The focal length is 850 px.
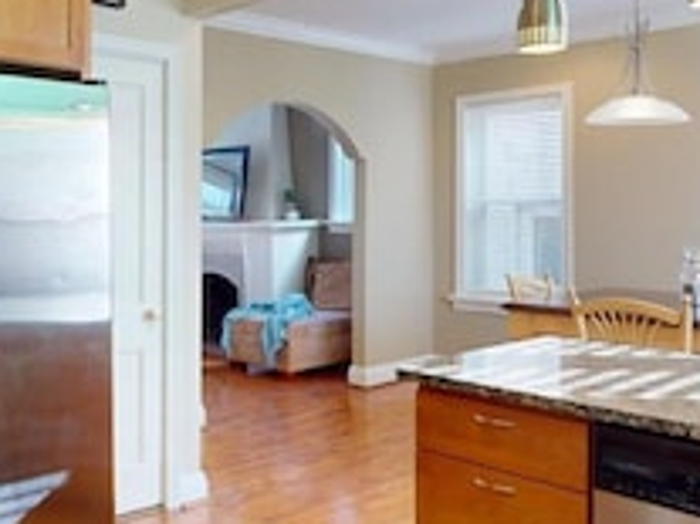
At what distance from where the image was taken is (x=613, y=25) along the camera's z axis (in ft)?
20.2

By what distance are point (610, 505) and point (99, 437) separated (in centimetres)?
135

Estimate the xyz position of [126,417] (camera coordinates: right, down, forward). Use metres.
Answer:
(-0.97, 0.66, 3.56)

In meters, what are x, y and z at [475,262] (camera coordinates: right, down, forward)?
(0.86, -0.02, 7.08)

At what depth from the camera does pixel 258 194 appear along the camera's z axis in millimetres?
8247

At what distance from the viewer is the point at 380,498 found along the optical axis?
13.7 ft

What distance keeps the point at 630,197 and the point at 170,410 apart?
375cm

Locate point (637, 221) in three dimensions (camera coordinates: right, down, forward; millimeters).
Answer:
(1761, -291, 6227)

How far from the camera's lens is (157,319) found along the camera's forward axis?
11.8 feet

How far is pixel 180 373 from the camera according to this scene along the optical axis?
3750 mm

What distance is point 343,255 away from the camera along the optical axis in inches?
319

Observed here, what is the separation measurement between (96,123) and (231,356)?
199 inches

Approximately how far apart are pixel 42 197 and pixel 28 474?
2.57ft

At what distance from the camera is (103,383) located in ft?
8.18

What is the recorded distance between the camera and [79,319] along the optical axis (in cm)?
239

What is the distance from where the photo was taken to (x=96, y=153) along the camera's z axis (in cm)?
239

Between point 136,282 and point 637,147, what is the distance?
389cm
